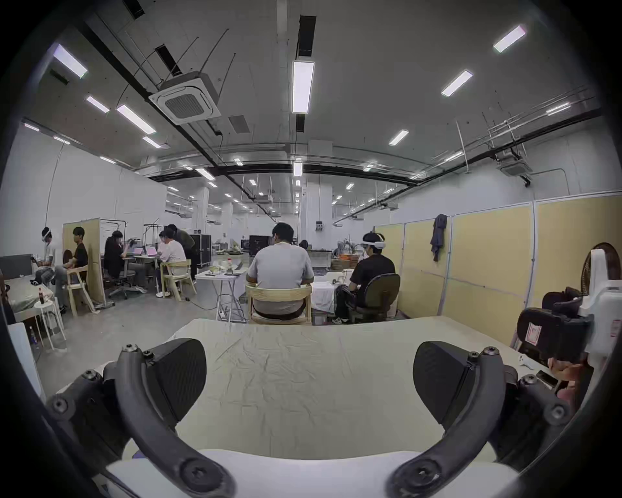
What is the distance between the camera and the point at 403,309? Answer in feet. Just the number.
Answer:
7.8
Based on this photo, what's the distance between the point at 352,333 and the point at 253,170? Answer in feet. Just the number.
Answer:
21.4
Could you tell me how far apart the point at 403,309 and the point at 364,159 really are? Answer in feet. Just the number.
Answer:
22.0
